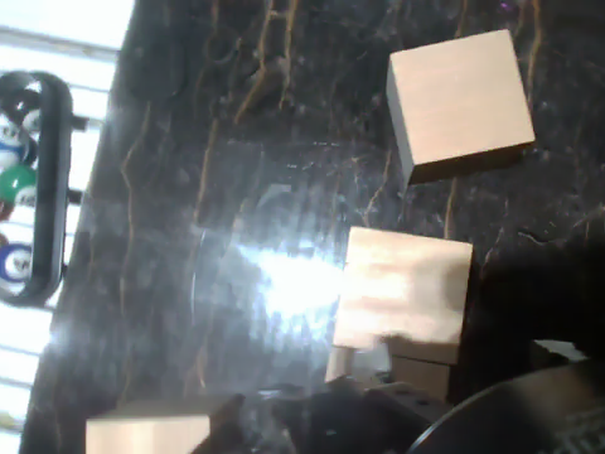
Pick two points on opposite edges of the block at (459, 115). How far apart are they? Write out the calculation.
Actual span ≈ 7.0 cm
Edges: (444, 41), (472, 171)
Apparent span = √((472 - 444)² + (171 - 41)²) = 133 px
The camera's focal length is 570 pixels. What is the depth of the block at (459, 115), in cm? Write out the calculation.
Distance from the camera = focal length × actual span / apparent span = 570 × 7.0 / 133 = 30.0 cm
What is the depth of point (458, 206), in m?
0.331
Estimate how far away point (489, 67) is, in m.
0.274
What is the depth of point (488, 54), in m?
0.274
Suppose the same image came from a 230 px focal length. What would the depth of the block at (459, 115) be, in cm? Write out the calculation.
Distance from the camera = focal length × actual span / apparent span = 230 × 7.0 / 133 = 12.1 cm
